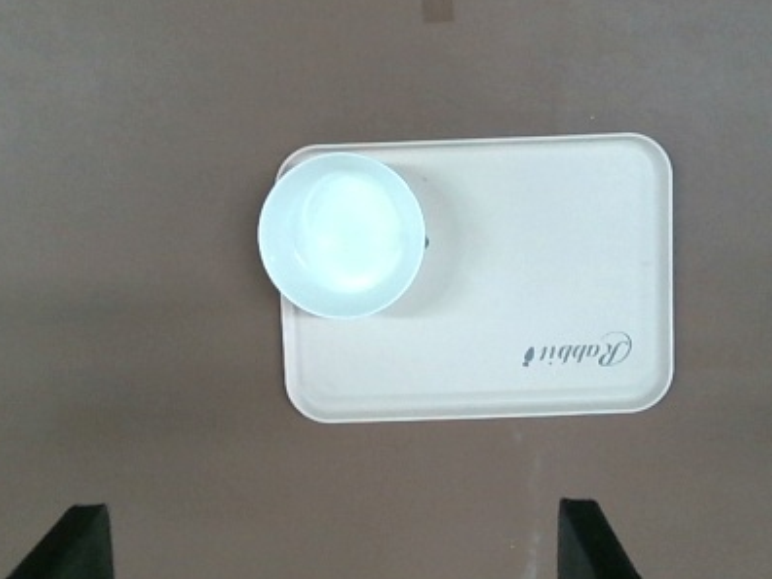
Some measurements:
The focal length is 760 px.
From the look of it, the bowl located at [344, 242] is 57.5 cm from the camera.
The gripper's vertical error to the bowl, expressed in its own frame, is 1.7 cm up.
